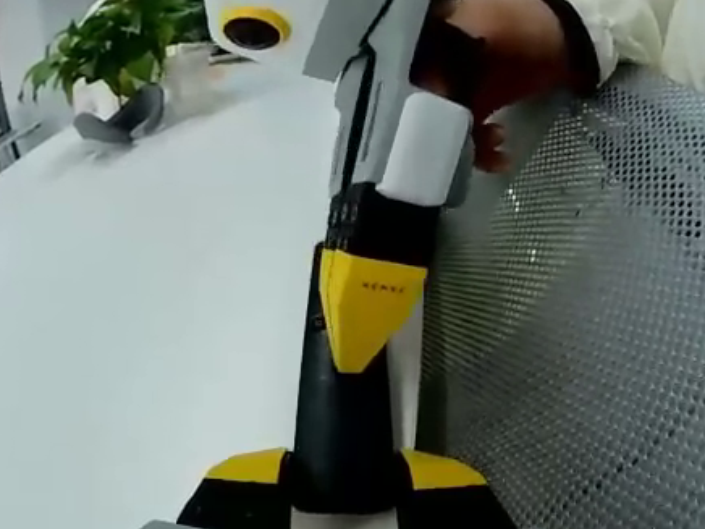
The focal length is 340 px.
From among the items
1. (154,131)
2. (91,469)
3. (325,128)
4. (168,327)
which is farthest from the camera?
(154,131)

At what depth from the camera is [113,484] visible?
0.099 metres

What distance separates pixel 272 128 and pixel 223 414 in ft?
1.292

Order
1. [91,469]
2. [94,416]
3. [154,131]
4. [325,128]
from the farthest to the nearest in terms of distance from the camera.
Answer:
[154,131] → [325,128] → [94,416] → [91,469]

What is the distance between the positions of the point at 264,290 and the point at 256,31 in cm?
13.8

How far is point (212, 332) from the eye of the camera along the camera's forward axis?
0.170 meters

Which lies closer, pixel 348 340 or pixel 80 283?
pixel 348 340

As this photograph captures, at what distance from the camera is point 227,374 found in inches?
5.89

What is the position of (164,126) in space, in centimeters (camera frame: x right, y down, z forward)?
(-33.2, -24.7, 50.4)

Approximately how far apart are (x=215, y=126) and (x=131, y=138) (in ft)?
0.504

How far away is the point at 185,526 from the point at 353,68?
16.9cm

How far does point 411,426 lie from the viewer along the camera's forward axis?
0.128m

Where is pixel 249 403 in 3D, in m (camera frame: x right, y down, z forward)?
(-0.046, 0.062, 0.138)

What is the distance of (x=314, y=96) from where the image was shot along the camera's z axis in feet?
1.910

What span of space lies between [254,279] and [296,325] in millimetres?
47

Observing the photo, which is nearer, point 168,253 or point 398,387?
point 398,387

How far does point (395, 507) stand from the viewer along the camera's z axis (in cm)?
9.5

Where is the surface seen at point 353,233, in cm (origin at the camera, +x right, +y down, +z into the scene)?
(0.0, -0.9, 10.2)

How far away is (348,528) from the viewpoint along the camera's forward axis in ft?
0.312

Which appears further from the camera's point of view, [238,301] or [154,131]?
[154,131]

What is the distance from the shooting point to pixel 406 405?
137 mm

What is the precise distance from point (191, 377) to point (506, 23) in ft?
0.695

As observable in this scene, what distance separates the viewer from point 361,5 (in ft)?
0.303
